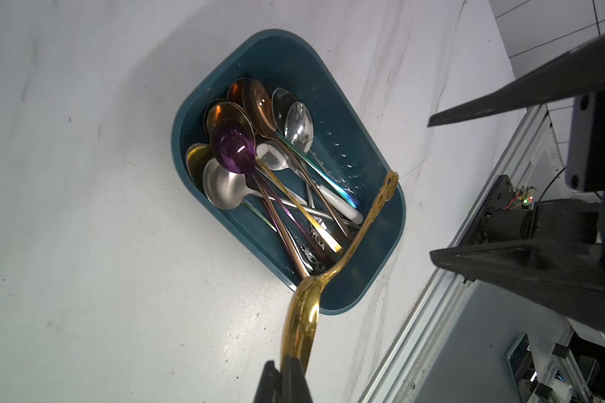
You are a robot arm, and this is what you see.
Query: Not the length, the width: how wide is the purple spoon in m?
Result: 0.039 metres
